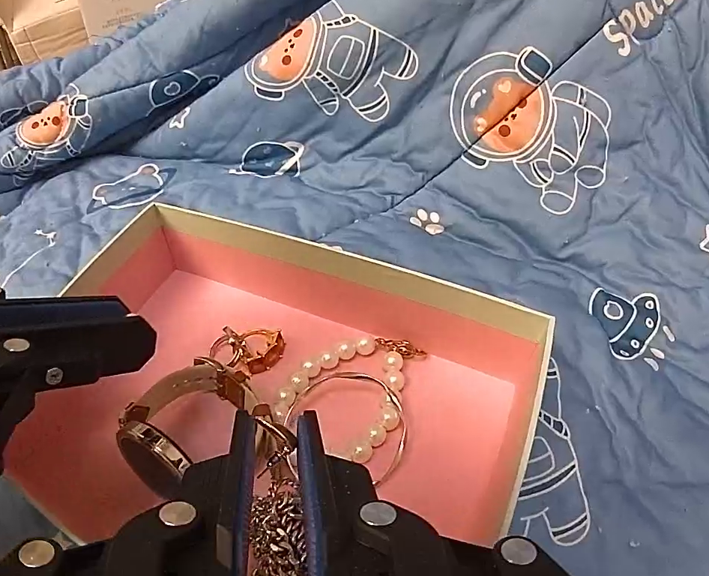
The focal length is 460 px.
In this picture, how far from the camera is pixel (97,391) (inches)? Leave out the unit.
7.7
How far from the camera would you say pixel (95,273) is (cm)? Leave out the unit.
19.1
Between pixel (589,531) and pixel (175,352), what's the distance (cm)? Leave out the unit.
21.1
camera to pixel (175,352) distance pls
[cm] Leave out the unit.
21.4
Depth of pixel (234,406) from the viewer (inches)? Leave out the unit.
7.7
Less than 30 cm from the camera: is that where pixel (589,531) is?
Yes
